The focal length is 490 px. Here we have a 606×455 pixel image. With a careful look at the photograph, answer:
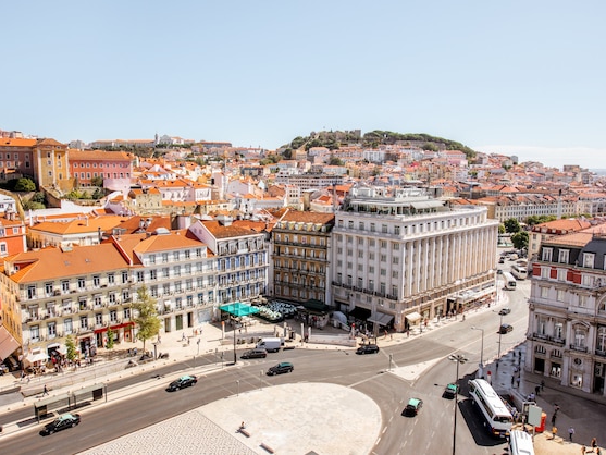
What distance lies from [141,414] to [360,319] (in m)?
35.3

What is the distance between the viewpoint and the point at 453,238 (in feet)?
249

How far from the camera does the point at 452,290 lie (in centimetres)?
7703

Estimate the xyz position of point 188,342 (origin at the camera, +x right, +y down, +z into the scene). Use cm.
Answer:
(-1436, 1445, 6104)

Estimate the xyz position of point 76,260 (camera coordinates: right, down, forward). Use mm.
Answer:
(-26809, 3951, 57561)

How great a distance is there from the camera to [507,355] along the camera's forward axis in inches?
2277

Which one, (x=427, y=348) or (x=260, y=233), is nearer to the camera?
(x=427, y=348)

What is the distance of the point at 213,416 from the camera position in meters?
42.5

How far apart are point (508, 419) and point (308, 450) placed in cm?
1612

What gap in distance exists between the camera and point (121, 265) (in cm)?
6002

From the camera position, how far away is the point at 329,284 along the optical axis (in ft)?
245

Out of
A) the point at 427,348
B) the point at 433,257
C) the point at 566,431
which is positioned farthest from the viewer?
the point at 433,257

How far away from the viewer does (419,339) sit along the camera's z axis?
6416 cm

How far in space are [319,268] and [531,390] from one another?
35199 mm

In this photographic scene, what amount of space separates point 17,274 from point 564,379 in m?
58.9

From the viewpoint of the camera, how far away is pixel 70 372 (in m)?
51.3

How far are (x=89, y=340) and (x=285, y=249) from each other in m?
32.1

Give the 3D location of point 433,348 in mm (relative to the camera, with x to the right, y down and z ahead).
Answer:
(16201, 15072, 60226)

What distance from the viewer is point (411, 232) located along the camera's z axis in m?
67.5

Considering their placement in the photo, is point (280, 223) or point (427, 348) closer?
point (427, 348)

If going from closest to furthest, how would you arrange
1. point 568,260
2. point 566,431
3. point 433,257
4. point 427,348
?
point 566,431
point 568,260
point 427,348
point 433,257

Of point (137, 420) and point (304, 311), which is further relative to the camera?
point (304, 311)

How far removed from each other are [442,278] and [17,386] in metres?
56.9
